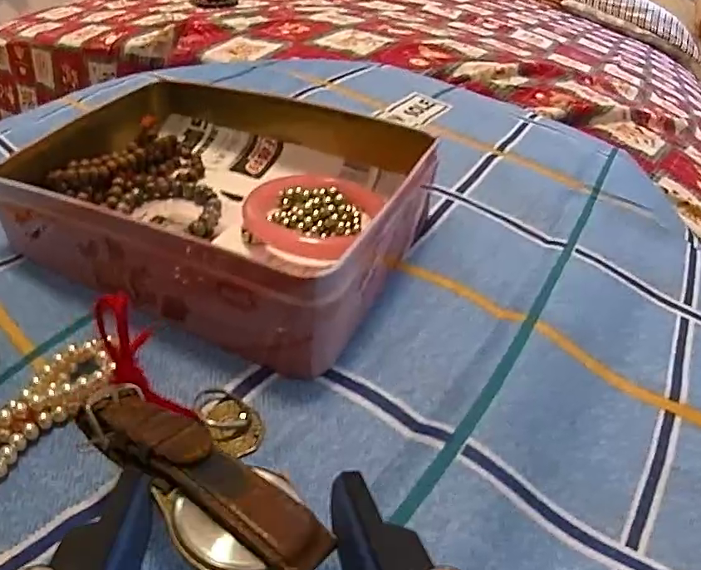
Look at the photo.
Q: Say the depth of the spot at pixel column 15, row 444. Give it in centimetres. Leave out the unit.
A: 15
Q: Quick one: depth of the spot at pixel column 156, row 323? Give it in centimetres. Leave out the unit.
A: 21
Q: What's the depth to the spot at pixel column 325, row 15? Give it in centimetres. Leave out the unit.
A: 71
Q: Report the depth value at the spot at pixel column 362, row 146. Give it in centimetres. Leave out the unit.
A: 30
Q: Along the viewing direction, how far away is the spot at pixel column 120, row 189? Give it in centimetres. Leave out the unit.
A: 27
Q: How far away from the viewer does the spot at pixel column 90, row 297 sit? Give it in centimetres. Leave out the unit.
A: 21
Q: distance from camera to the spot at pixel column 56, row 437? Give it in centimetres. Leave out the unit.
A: 16
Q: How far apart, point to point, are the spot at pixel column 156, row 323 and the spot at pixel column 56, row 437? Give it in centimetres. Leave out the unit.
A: 7
